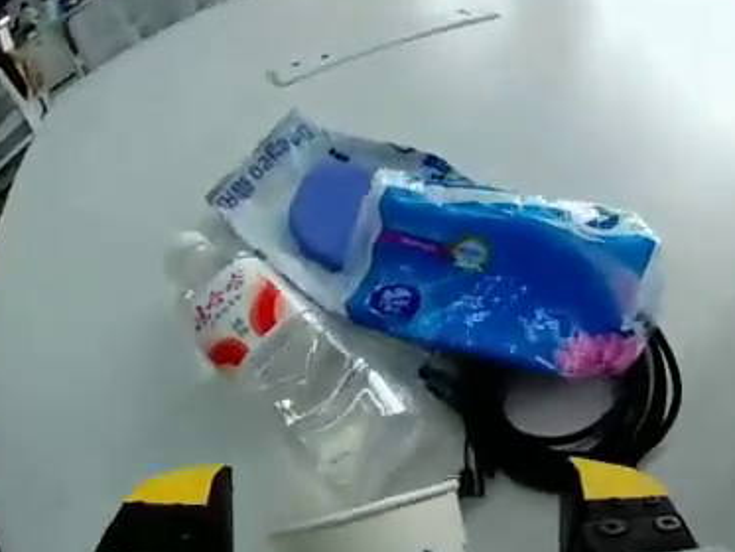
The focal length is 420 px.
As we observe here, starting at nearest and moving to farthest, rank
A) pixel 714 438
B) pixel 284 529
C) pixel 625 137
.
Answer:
1. pixel 284 529
2. pixel 714 438
3. pixel 625 137

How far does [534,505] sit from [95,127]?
66.9 cm

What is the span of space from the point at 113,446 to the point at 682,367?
1.085 feet

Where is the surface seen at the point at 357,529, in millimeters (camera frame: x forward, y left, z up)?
(109, 4, -76)

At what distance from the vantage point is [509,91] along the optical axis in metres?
0.329

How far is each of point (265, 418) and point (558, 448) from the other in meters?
0.144

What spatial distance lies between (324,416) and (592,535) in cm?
11.2

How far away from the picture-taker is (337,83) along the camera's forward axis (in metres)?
0.384

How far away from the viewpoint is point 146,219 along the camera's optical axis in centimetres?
32.1

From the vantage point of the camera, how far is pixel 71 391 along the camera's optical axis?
0.236 metres

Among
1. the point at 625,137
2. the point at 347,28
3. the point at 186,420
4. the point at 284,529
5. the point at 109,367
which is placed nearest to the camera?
the point at 284,529

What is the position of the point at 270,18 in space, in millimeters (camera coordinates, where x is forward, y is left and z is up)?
(576, 164, 420)

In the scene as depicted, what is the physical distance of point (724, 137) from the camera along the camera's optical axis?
0.259 metres

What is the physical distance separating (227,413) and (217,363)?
5.3 cm

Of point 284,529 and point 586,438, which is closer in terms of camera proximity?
point 284,529

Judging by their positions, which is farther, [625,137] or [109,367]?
[625,137]

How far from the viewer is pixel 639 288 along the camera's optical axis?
15.7 centimetres

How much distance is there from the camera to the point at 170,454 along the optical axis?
19.9 centimetres

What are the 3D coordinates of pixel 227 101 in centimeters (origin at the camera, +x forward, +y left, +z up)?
(41.3, 15.6, 19.1)

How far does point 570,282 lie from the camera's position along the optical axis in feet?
0.566

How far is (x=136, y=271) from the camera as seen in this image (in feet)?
0.942

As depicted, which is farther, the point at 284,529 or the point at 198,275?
the point at 198,275

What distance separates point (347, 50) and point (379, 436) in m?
0.425
